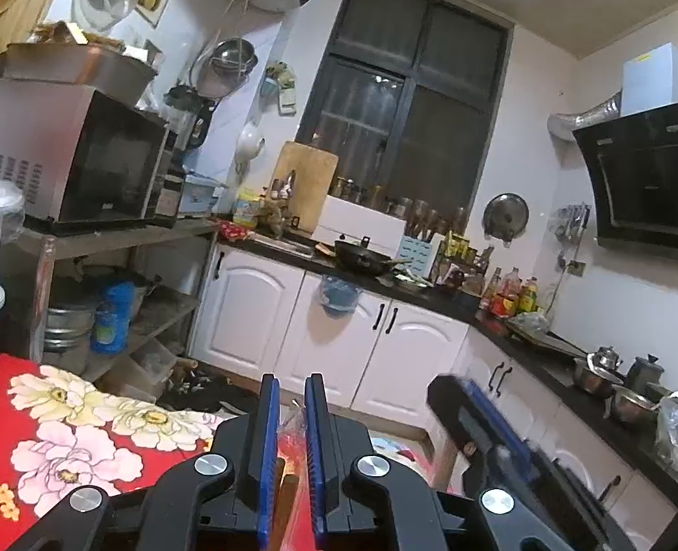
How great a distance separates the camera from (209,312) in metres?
1.788

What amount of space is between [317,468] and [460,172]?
2.524m

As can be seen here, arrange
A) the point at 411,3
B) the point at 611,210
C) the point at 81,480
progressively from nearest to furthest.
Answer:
the point at 81,480, the point at 611,210, the point at 411,3

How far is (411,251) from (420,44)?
1.389 metres

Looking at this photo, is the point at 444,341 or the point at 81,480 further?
the point at 444,341

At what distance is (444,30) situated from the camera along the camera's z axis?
2.299 metres

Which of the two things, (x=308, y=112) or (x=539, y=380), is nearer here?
(x=539, y=380)

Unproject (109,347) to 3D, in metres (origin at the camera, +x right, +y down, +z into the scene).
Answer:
(-0.617, 0.192, 0.948)

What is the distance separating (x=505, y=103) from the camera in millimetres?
2274

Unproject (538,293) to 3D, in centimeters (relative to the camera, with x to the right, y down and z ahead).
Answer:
(119.6, 9.2, 218.8)

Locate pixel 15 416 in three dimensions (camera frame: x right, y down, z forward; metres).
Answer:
(-0.411, 0.180, 0.369)

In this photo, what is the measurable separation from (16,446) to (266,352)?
1512 millimetres

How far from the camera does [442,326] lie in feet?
6.048

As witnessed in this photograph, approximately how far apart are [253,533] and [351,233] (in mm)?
2270

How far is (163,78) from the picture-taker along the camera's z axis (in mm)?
1422

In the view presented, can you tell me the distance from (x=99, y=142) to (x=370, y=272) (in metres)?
1.364

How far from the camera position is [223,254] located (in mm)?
1751

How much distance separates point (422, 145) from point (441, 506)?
2.521 metres

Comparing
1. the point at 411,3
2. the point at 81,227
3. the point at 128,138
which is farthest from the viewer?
the point at 411,3

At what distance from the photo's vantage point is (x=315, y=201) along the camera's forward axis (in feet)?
7.398

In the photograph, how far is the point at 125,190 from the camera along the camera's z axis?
0.825 meters

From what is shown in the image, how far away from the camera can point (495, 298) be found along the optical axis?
2.089 meters

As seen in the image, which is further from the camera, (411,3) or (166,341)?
(411,3)
